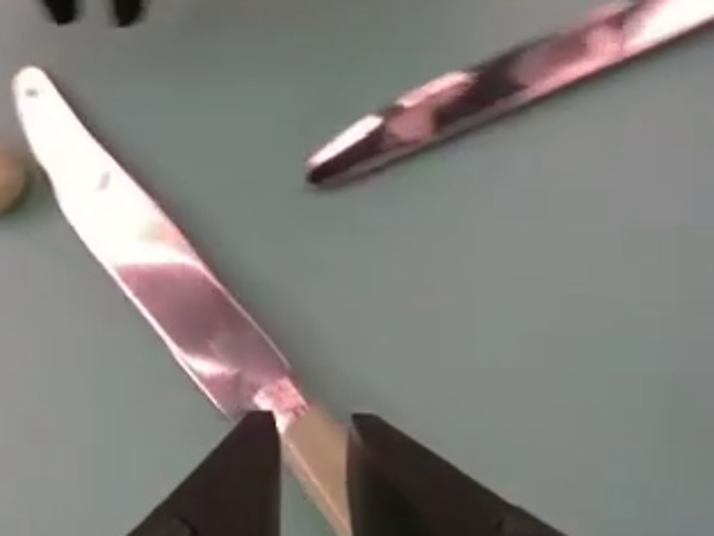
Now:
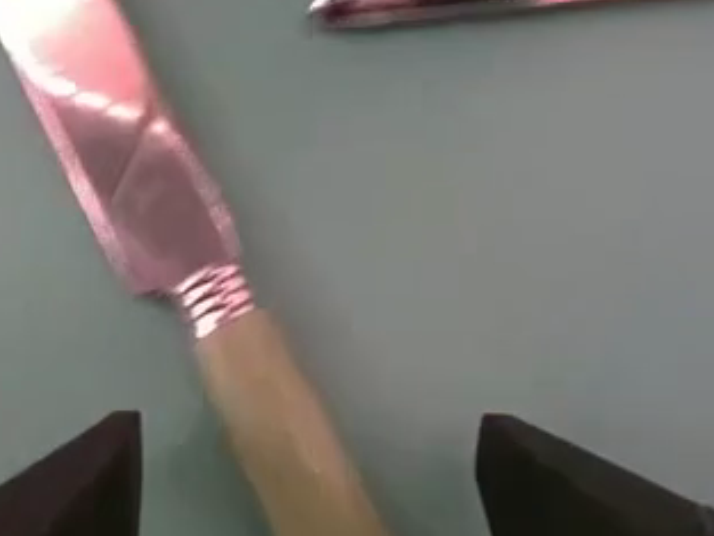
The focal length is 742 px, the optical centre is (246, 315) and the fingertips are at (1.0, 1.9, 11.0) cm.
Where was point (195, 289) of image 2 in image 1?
[265, 401]
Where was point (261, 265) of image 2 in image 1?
[310, 373]
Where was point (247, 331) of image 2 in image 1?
[311, 424]
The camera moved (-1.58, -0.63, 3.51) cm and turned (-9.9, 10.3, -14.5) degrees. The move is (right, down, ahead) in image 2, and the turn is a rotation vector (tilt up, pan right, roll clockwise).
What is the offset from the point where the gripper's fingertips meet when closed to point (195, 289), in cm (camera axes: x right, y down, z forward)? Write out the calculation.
In image 1: (265, 401)
Lens distortion: small
Without the rotation = (265, 401) rotated by (9.9, -10.3, 14.5) degrees = (126, 259)
Parallax in x = 126 - 195 = -69 px
Pixels from centre = 126 - 246 = -120 px
Depth = (focal length · move right - pixels from centre · move ahead) / parallax = (742 · (-1.58) - (-120) · 3.51) / (-69) = (-1172.36 - (-421.2)) / (-69) = -751.16 / (-69) = 10.9 cm
Right of the camera = (x - centre x) · depth / focal length = (195 - 246) · 10.9 / 742 = -0.7 cm
Down from the camera = (y - centre y) · depth / focal length = (289 - 315) · 10.9 / 742 = -0.4 cm
From the fingertips = (right, down, depth) - fingertips = (-0.7, -0.4, 10.9) - (1.0, 1.9, 11.0) = (-1.7, -2.3, -0.1) cm
Between the fingers? no
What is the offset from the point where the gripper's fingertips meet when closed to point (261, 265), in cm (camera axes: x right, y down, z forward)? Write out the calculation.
In image 1: (310, 373)
Lens distortion: small
Without the rotation = (310, 373) rotated by (9.9, -10.3, 14.5) degrees = (177, 243)
Parallax in x = 177 - 261 = -84 px
Pixels from centre = 177 - 246 = -69 px
Depth = (focal length · move right - pixels from centre · move ahead) / parallax = (742 · (-1.58) - (-69) · 3.51) / (-84) = (-1172.36 - (-242.19)) / (-84) = -930.17 / (-84) = 11.1 cm
Right of the camera = (x - centre x) · depth / focal length = (261 - 246) · 11.1 / 742 = 0.2 cm
Down from the camera = (y - centre y) · depth / focal length = (265 - 315) · 11.1 / 742 = -0.7 cm
From the fingertips = (right, down, depth) - fingertips = (0.2, -0.7, 11.1) - (1.0, 1.9, 11.0) = (-0.8, -2.6, 0.1) cm
Between the fingers? no
